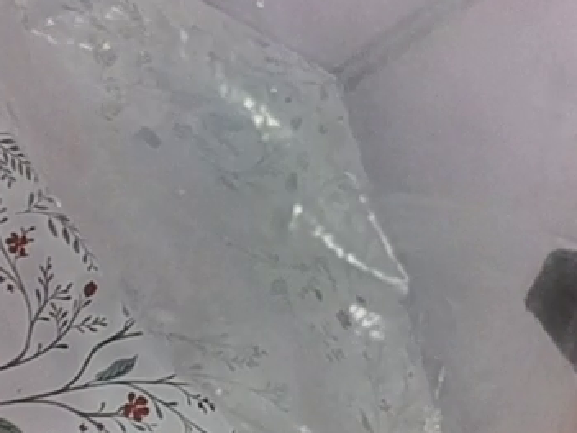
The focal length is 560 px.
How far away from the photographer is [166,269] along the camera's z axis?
342 mm

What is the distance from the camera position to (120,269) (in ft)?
1.056

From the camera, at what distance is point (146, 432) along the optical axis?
27.6 centimetres

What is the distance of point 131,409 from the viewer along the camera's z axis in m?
0.278

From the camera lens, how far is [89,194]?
330mm

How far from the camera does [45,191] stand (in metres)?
0.302

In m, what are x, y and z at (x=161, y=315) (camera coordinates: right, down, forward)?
(-0.077, 0.059, 0.327)

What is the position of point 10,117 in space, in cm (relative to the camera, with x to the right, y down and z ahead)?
(-16.7, -5.9, 30.6)

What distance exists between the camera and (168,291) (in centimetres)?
33.9

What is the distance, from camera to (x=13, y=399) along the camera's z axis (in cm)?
23.4

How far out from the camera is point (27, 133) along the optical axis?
311mm
